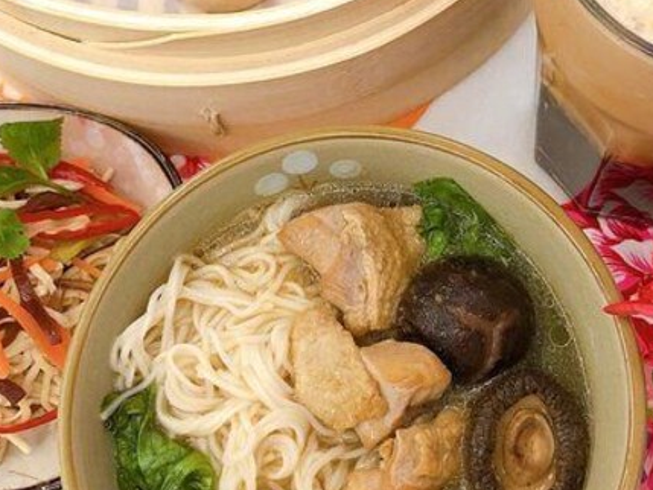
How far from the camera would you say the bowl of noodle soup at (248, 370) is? Approx. 52.5 centimeters.
